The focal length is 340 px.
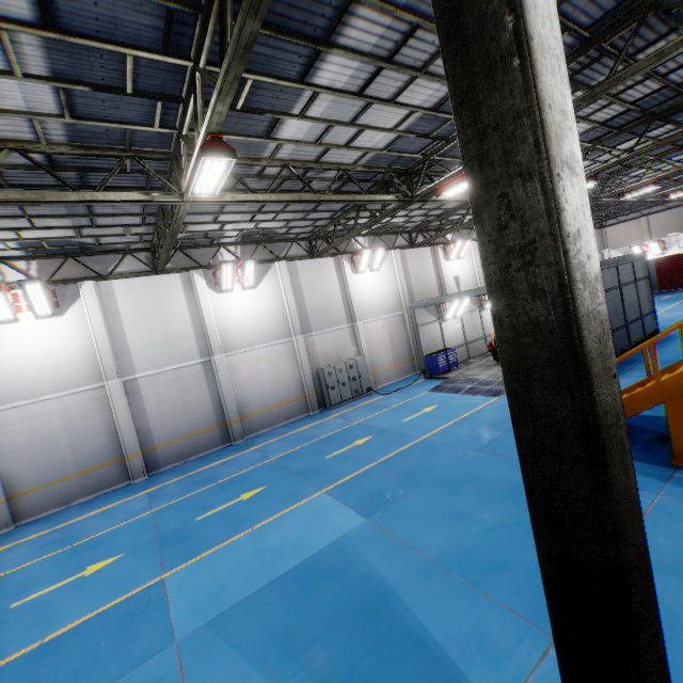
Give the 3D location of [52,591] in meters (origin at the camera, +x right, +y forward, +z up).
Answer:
(-6.44, 7.62, -5.58)

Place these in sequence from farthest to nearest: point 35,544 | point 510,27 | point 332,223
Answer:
point 332,223
point 35,544
point 510,27

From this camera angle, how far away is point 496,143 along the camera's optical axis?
5.71 feet

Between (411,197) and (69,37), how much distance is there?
31.6 feet

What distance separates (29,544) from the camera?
33.3 feet

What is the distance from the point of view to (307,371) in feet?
57.8

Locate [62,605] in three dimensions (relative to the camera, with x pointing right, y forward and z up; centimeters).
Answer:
(-578, 707, -547)

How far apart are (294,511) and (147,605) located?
3387 millimetres

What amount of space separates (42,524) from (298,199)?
44.4 ft

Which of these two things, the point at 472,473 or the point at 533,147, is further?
the point at 472,473

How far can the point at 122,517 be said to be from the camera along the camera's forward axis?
1062 centimetres

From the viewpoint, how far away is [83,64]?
17.2 ft

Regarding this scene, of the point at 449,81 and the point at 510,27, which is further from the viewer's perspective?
the point at 449,81

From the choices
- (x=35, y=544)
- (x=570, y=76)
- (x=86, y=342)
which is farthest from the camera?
(x=86, y=342)

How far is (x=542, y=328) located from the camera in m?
1.75

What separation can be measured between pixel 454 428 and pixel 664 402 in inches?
224

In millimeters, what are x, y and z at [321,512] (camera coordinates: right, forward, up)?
(-484, 8375, -4201)

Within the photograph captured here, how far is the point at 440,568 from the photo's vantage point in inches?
231

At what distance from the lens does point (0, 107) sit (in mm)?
5672

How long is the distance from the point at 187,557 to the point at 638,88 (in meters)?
17.4

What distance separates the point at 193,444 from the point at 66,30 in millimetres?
13591

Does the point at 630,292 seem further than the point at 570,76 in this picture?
Yes

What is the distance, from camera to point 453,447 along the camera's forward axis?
10.3 metres
